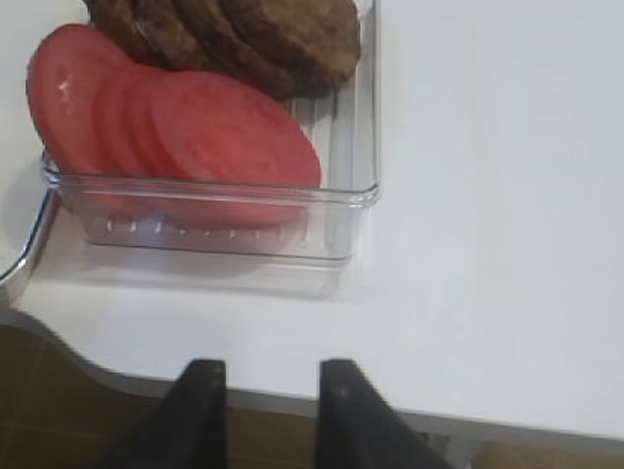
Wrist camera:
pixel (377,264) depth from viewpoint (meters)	0.286
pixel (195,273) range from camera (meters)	0.280
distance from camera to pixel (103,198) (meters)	0.257
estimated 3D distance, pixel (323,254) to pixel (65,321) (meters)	0.100
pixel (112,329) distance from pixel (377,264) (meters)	0.103
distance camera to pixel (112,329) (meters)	0.264
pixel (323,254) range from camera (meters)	0.284
